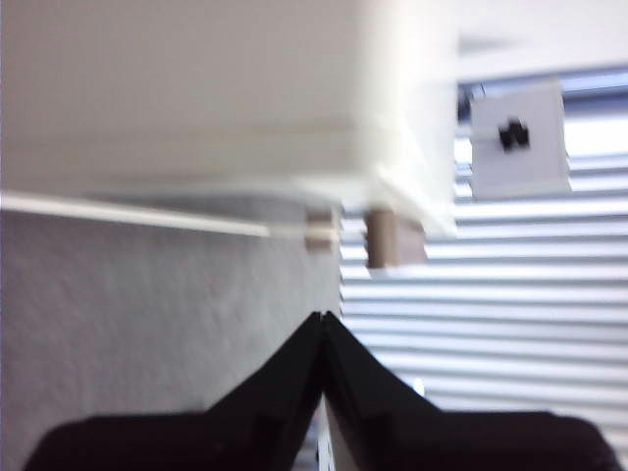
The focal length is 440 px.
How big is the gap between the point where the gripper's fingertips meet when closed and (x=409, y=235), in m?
0.113

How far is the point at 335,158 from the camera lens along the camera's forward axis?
0.098m

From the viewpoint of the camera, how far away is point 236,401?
0.271 feet

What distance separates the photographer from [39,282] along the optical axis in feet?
0.789

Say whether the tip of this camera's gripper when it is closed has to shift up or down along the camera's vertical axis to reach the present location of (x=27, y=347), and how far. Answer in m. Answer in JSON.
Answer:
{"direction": "down", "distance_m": 0.029}

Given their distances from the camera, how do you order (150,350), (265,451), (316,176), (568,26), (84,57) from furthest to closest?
(568,26) → (150,350) → (84,57) → (316,176) → (265,451)

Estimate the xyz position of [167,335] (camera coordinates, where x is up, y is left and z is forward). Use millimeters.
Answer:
(-75, 117, 339)

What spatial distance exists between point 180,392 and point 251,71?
12.34 inches

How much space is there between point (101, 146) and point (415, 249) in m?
0.165

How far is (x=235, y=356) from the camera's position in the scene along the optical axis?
44.2 centimetres

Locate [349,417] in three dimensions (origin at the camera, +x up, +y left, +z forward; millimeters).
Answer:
(-33, -5, 82)

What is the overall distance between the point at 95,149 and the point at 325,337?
3.06 inches

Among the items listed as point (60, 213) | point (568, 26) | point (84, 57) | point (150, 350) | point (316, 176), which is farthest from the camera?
point (568, 26)

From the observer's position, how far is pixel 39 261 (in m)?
0.241

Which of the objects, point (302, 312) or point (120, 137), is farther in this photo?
point (302, 312)

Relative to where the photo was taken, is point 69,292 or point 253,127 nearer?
point 253,127

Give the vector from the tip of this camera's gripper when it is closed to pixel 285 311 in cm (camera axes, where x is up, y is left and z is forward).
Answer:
(-6.6, 4.7, 43.9)

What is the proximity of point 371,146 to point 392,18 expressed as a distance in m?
0.037

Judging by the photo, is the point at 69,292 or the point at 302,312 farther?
the point at 302,312

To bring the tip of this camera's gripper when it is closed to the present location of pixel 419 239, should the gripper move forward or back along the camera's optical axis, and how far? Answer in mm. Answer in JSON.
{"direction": "forward", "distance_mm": 126}

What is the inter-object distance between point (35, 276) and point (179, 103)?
0.182m

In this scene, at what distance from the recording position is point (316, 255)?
2.214 ft

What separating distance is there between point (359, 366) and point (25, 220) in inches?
8.57

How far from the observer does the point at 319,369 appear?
110 millimetres

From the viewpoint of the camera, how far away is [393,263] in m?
0.191

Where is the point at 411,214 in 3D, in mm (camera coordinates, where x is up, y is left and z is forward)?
(10, -43, 210)

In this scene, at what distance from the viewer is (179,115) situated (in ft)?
0.361
